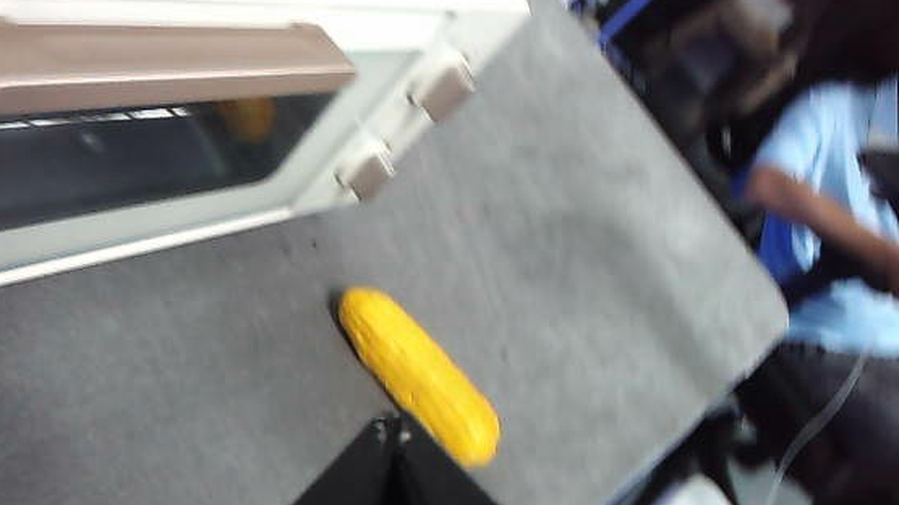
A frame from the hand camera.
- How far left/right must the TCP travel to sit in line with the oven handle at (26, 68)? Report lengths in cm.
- Should be 9.7 cm left.
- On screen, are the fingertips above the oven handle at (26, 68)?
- No.
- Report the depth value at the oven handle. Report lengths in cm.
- About 19.4 cm.
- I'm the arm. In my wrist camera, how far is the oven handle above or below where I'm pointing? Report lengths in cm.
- Estimate: 5.7 cm up.
